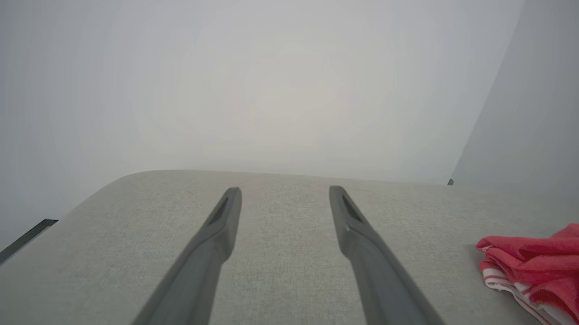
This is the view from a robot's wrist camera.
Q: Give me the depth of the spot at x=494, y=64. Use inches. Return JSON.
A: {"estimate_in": 21.7}
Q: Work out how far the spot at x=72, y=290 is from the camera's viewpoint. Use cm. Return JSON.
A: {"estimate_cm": 21.4}
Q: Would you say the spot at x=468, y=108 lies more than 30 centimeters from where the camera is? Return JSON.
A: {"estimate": true}
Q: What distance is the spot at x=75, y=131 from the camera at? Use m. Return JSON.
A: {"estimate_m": 0.618}
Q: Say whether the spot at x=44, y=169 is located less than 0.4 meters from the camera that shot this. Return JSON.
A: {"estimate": false}
